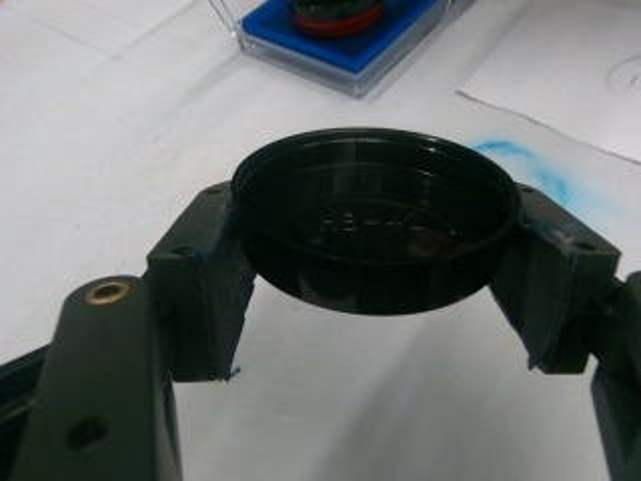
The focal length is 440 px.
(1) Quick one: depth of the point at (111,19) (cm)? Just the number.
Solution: 30.2
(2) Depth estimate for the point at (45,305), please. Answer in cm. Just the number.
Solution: 17.7
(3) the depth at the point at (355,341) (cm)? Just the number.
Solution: 14.8
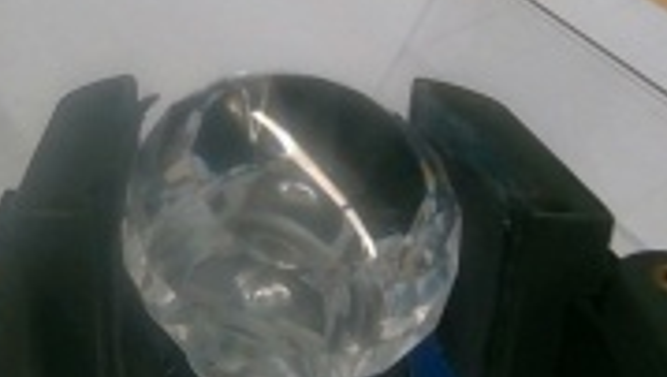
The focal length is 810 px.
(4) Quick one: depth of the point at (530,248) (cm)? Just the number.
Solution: 7.9
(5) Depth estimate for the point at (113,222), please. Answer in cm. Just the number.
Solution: 7.9
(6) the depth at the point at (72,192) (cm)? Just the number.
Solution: 7.6
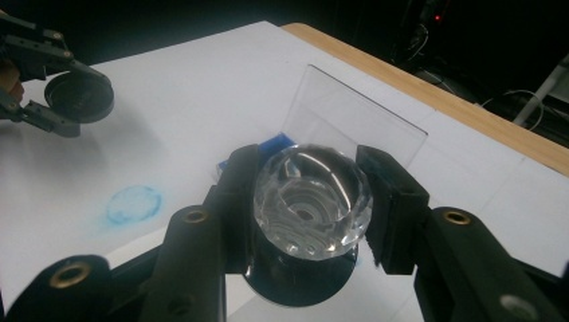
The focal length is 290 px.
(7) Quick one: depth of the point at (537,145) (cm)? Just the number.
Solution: 39.6
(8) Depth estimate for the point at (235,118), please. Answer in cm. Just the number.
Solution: 37.7
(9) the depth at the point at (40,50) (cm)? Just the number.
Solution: 26.9
